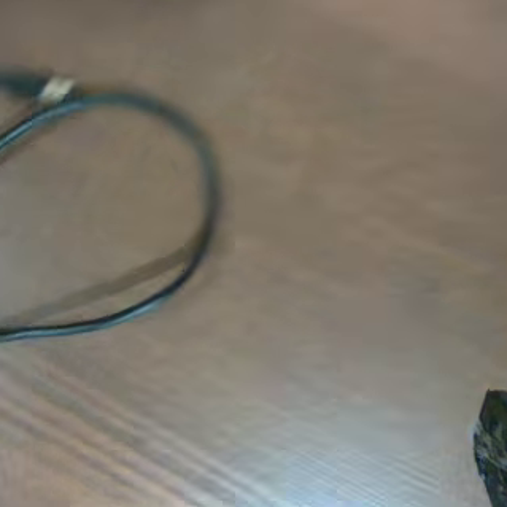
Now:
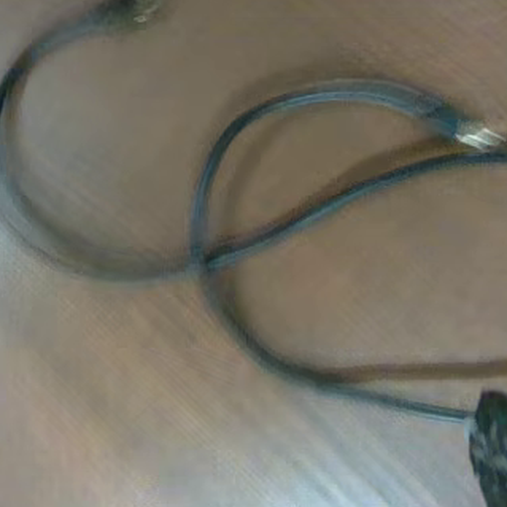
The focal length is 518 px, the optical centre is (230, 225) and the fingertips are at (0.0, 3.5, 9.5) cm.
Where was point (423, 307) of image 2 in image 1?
[64, 247]
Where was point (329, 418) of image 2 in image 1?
[14, 361]
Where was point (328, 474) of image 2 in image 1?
[24, 409]
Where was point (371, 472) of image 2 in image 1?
[61, 397]
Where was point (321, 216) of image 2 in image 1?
out of view
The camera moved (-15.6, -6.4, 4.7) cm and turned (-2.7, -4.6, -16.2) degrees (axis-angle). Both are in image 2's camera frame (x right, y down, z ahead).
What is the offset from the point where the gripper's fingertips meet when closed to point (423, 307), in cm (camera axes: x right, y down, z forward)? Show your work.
Match in image 1: (64, 247)
Lens distortion: small
Without the rotation = (64, 247) rotated by (2.7, 4.6, 16.2) degrees = (112, 182)
Shift in x = 112 - 423 = -311 px
Pixels from centre = 112 - 230 = -118 px
Depth = (focal length * move right - pixels from centre * move ahead) / shift = (518 * (-15.6) - (-118) * 4.7) / (-311) = (-8080.8 - (-554.6)) / (-311) = -7526.2 / (-311) = 24.2 cm
Right of the camera = (x - centre x) * depth / focal length = (423 - 230) * 24.2 / 518 = 9.0 cm
Down from the camera = (y - centre y) * depth / focal length = (307 - 225) * 24.2 / 518 = 3.8 cm
Offset = (right, down, depth) - fingertips = (9.0, 3.8, 24.2) - (0.0, 3.5, 9.5) = (9.0, 0.3, 14.7) cm
Between the fingers? no
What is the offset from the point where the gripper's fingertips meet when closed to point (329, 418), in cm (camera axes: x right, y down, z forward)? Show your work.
Match in image 1: (14, 361)
Lens distortion: small
Without the rotation = (14, 361) rotated by (2.7, 4.6, 16.2) degrees = (38, 275)
Shift in x = 38 - 329 = -291 px
Pixels from centre = 38 - 230 = -192 px
Depth = (focal length * move right - pixels from centre * move ahead) / shift = (518 * (-15.6) - (-192) * 4.7) / (-291) = (-8080.8 - (-902.4)) / (-291) = -7178.4 / (-291) = 24.7 cm
Right of the camera = (x - centre x) * depth / focal length = (329 - 230) * 24.7 / 518 = 4.7 cm
Down from the camera = (y - centre y) * depth / focal length = (418 - 225) * 24.7 / 518 = 9.2 cm
Offset = (right, down, depth) - fingertips = (4.7, 9.2, 24.7) - (0.0, 3.5, 9.5) = (4.7, 5.7, 15.2) cm
Between the fingers? no
